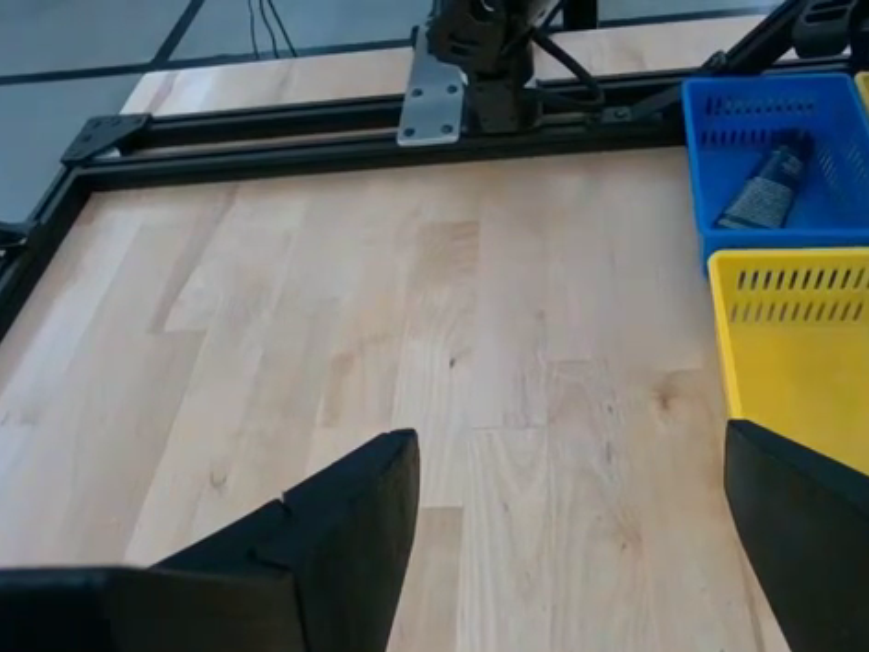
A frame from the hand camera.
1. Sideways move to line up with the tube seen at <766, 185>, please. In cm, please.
right: 16.1 centimeters
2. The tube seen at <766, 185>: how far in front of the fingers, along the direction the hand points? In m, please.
around 0.318 meters
